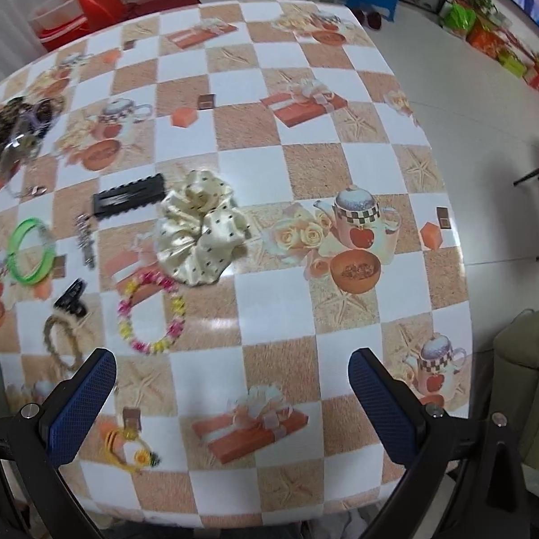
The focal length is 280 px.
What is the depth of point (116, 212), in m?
0.260
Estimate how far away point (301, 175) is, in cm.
25.5
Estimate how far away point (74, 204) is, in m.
0.266
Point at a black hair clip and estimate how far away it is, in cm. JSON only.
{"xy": [70, 303], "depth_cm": 23.7}
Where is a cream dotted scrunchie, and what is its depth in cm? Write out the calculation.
Pixel: (189, 239)
Opposite edges: (166, 273), (229, 186)
Apparent size = sqrt((229 - 166)^2 + (273 - 186)^2) = 107 px
Real size: about 9.4 cm
Depth = focal length * real size / apparent size = 280 * 9.4 / 107 = 24.6 cm
